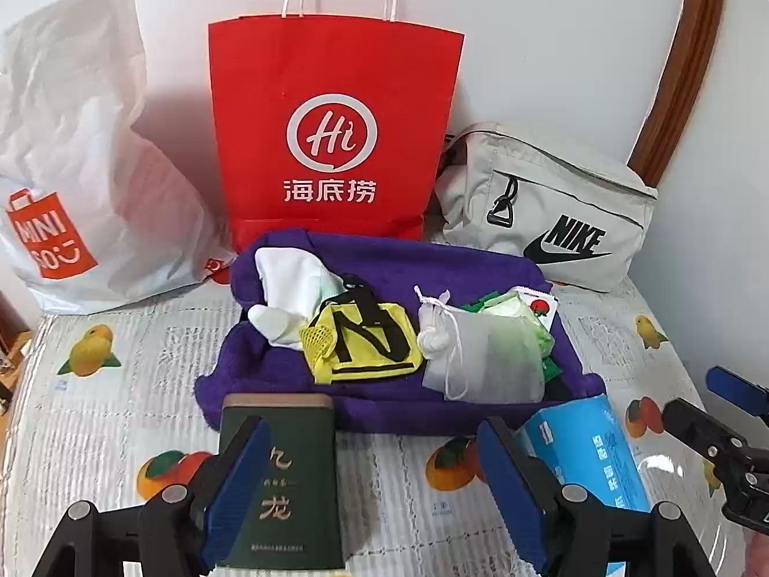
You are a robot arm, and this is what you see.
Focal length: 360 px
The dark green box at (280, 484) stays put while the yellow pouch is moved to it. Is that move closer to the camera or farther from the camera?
Closer

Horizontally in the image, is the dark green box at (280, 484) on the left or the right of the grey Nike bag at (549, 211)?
Left

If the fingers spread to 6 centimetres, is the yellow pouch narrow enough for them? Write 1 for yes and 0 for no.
0

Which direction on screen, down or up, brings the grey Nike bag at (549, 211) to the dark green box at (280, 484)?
Down

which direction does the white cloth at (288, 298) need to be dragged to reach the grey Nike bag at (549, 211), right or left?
Right

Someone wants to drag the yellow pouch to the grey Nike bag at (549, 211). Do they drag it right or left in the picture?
Right

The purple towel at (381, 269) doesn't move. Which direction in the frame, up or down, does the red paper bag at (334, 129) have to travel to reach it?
Down

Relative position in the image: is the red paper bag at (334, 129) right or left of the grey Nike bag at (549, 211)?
Left

